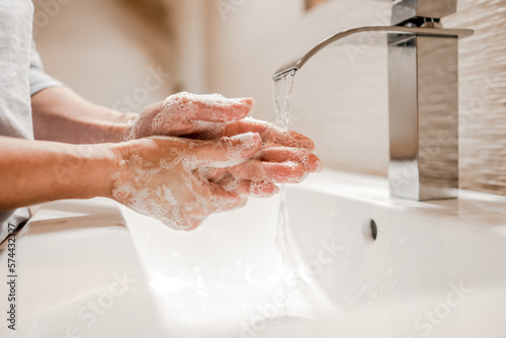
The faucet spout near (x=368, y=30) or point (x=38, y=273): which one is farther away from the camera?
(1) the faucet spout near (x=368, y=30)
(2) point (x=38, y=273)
(1)
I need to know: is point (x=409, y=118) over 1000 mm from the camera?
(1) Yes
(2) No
(2)
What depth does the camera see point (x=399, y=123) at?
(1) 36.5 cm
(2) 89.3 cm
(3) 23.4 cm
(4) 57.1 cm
(4)
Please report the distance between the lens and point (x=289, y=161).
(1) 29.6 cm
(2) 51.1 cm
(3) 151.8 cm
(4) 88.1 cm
(2)
